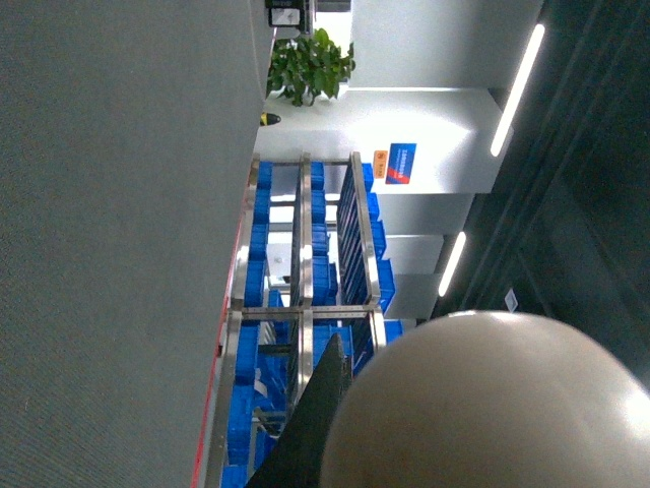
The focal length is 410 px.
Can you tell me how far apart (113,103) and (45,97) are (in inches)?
3.57

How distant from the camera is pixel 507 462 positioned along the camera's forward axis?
0.061m

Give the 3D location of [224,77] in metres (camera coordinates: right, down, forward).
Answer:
(-0.210, -0.331, 0.765)

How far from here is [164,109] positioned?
1.481 feet

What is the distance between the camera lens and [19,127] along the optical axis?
227 millimetres

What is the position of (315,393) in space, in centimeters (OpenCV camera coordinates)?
(-0.4, 2.9, 8.4)

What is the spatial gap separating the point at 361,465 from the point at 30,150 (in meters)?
0.265

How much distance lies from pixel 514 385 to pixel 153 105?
45.1cm

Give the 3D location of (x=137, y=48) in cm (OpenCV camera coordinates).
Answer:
(-18.9, -19.5, 38.4)

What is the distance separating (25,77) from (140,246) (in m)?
0.177

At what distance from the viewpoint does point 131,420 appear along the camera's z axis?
0.351 metres

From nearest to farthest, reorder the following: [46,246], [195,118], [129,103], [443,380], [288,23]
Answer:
[443,380]
[46,246]
[129,103]
[195,118]
[288,23]

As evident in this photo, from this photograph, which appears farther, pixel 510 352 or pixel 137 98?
pixel 137 98

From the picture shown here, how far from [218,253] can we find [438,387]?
65.7 cm

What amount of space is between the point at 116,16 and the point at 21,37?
0.136m

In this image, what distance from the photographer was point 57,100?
0.261 meters

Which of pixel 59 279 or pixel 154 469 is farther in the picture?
pixel 154 469

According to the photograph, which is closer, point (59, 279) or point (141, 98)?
point (59, 279)

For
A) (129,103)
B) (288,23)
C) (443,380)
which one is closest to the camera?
(443,380)

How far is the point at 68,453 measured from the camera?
0.263 m

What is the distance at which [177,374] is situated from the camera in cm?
46.9

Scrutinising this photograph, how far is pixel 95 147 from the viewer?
0.307 meters

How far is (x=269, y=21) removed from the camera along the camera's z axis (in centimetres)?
146.4
